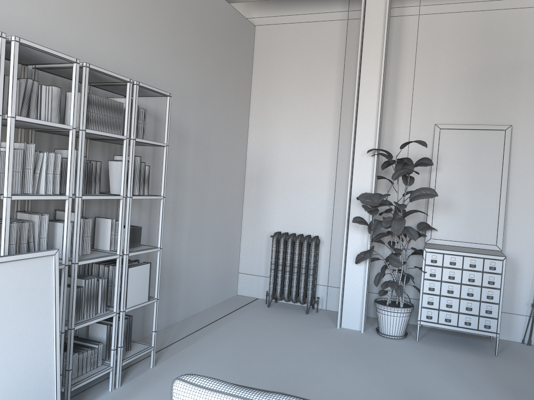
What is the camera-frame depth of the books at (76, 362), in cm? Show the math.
Edge pixels: (75, 346), (75, 377)
Actual size parallel to the image plane ≈ 22.0 cm
Size in the image = 377 - 346 = 31 px
Focal length ≈ 460 px
Distance from the camera = focal length · actual size / size in the image = 460 · 22.0 / 31 = 326.5 cm
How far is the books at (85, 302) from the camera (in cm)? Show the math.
Edge pixels: (86, 276), (84, 319)
Actual size parallel to the image plane ≈ 30.3 cm
Size in the image = √((86 - 84)² + (319 - 276)²) = 43 px
Distance from the camera = focal length · actual size / size in the image = 460 · 30.3 / 43 = 324.1 cm
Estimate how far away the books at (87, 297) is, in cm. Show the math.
Edge pixels: (85, 275), (86, 319)
Actual size parallel to the image plane ≈ 30.6 cm
Size in the image = √((86 - 85)² + (319 - 275)²) = 44 px
Distance from the camera = focal length · actual size / size in the image = 460 · 30.6 / 44 = 319.9 cm
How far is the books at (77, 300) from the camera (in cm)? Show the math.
Edge pixels: (77, 285), (76, 321)
Actual size parallel to the image plane ≈ 23.9 cm
Size in the image = √((77 - 76)² + (321 - 285)²) = 36 px
Distance from the camera = focal length · actual size / size in the image = 460 · 23.9 / 36 = 305.4 cm
